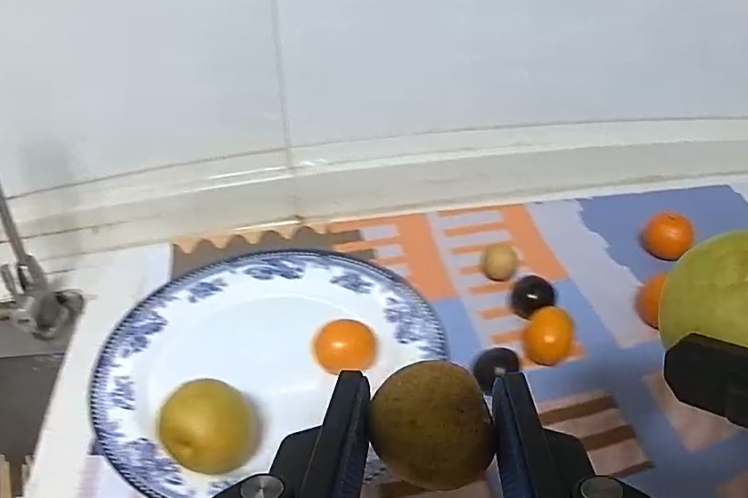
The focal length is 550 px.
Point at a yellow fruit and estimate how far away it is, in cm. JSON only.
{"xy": [206, 421], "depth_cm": 23.3}
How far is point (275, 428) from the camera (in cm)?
27.7
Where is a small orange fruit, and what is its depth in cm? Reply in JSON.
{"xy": [345, 345], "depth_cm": 29.9}
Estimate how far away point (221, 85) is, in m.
0.399
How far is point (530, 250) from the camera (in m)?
0.424
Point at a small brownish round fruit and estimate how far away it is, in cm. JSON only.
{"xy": [429, 421], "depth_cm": 10.3}
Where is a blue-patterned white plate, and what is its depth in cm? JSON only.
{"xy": [241, 321], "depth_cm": 34.8}
